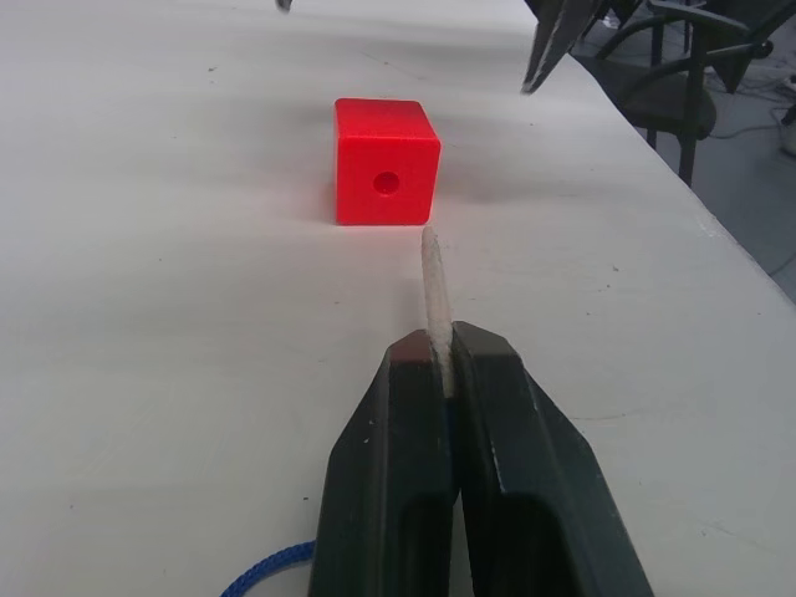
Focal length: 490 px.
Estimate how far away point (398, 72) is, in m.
0.25
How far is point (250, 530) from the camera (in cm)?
8.3
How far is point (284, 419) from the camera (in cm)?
9.7
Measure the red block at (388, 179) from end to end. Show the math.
Actual span ~ 3.8 cm
Edges: (388, 101), (388, 224)
Apparent span = 224 - 101 = 123 px
